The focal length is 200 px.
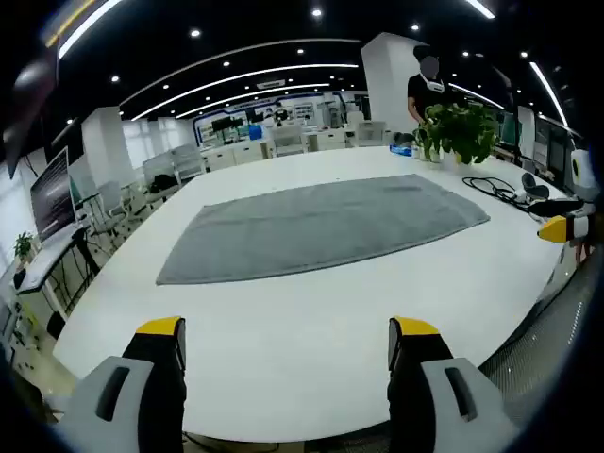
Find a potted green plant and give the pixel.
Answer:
[462, 132]

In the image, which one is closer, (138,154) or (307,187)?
(307,187)

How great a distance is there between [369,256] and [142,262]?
45.5 cm

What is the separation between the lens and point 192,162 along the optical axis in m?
2.440

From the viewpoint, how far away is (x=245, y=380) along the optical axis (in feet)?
0.488

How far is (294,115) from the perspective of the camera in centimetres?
568.5

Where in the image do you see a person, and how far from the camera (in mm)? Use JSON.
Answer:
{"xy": [427, 85], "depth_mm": 1086}

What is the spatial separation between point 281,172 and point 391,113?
302.6 cm

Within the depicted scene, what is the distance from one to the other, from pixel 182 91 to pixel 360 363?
20.494ft

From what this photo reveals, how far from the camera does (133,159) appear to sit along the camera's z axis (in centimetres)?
368.5

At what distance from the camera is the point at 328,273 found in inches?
10.55

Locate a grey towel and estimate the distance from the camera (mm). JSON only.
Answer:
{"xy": [321, 226], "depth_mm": 373}

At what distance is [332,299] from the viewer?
22.8 cm

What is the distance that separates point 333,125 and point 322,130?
2.545 feet

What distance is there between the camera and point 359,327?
0.189 metres

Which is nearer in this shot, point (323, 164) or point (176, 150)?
point (323, 164)

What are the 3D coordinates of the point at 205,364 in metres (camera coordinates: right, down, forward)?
(-0.098, 0.143, 0.163)

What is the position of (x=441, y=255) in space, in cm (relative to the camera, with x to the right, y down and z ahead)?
(22.6, 3.8, 25.3)

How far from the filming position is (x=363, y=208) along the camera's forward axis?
0.419 m

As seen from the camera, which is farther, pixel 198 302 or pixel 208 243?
pixel 208 243

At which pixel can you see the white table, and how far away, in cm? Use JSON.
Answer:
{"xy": [283, 321], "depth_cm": 21.0}
